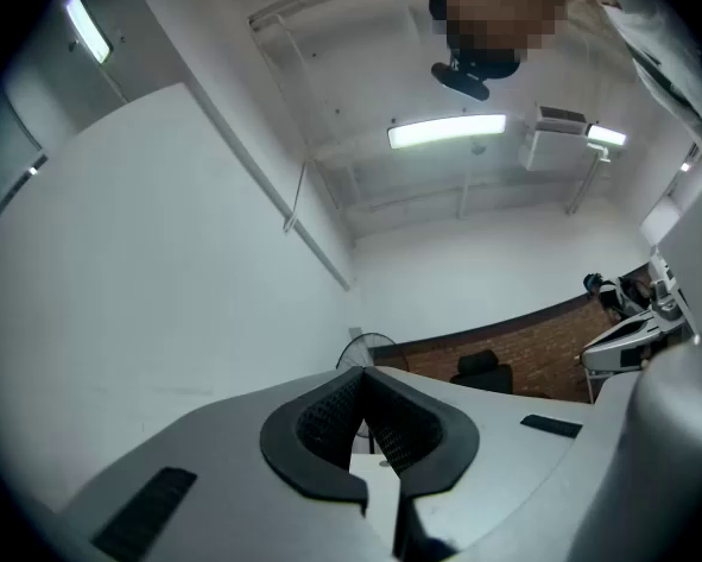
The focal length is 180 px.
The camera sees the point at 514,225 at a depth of 6.4 feet.
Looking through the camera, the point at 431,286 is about 6.6 feet away.
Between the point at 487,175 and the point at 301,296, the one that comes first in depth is the point at 301,296.
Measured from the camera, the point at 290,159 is 4.2 feet away.
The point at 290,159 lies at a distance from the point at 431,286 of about 6.4 feet.
